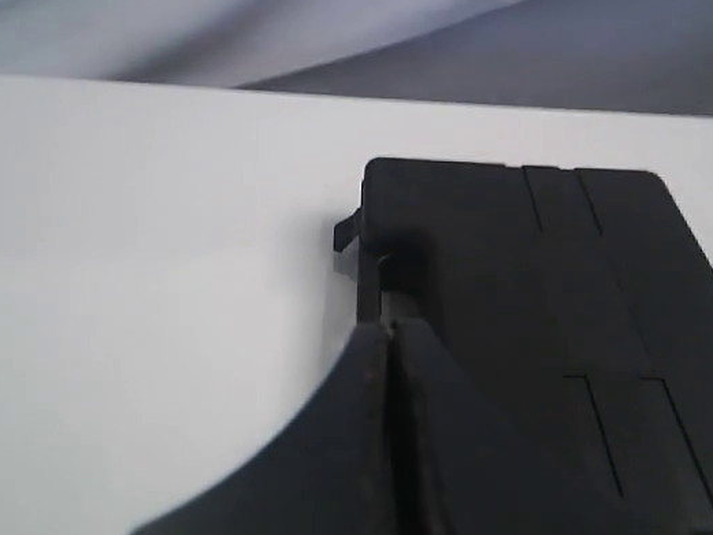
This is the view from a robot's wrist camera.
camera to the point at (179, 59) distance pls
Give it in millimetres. 851 millimetres.
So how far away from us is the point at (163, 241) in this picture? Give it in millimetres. 477 millimetres.
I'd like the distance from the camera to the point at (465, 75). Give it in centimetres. 89.5 centimetres.
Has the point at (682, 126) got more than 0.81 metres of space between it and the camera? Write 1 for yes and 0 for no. 0
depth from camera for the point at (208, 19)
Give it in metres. 0.810 metres.
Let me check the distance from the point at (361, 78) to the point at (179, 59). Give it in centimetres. 23.5 centimetres.
